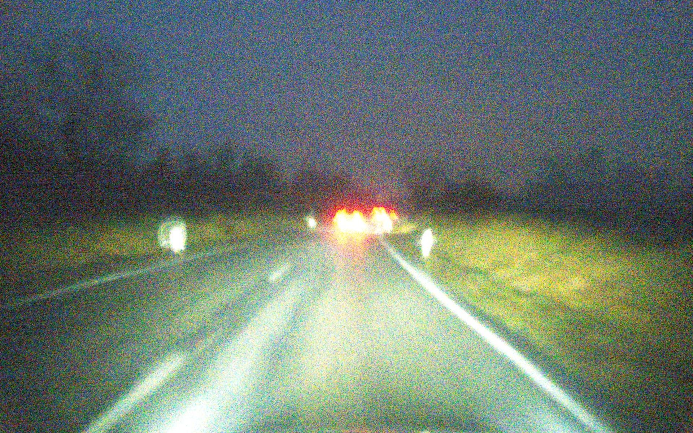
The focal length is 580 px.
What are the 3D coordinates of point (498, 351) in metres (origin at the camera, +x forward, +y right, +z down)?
(6.85, 1.73, 1.55)

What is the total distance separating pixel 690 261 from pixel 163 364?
1034cm

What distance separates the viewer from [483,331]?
8103mm

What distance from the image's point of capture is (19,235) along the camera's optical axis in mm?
18283

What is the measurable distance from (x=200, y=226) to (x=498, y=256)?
21.2m

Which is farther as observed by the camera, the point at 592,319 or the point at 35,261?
the point at 35,261

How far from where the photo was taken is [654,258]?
41.2 feet

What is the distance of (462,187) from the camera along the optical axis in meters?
31.4

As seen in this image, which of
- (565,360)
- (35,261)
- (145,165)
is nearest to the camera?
(565,360)

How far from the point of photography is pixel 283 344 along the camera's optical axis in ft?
22.8

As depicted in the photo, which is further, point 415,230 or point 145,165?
point 145,165

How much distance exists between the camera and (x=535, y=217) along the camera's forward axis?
25253 millimetres

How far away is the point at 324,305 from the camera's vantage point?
1012cm

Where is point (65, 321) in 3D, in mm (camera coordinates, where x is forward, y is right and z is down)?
(8118, -3989, 1440)

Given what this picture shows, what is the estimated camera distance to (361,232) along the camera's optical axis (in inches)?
1774

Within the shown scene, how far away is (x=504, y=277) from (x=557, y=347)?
31.7 feet

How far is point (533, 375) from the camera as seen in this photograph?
6.08 m

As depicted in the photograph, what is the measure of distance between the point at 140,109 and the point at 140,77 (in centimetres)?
186

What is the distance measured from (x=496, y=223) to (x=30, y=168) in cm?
2097

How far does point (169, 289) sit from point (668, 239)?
12.9m

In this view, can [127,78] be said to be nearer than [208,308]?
No

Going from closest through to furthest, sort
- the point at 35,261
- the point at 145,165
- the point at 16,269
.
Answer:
the point at 16,269
the point at 35,261
the point at 145,165

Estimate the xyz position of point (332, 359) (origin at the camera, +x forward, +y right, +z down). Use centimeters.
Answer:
(639, -21, 153)
